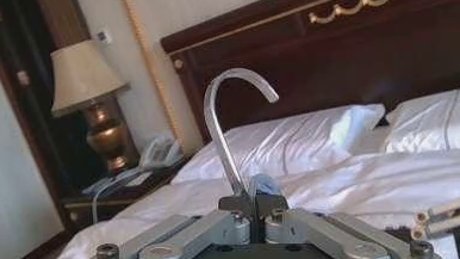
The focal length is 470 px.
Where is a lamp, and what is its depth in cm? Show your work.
Pixel: (87, 82)
Opposite edges: (81, 41), (95, 150)
Size in the image = √((95 - 81)² + (150 - 41)²) = 110 px
Actual size ≈ 59.6 cm
Distance = focal length · actual size / size in the image = 470 · 59.6 / 110 = 254.7 cm
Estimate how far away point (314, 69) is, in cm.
198.4
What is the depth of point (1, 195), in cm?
341.1
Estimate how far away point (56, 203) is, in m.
3.67
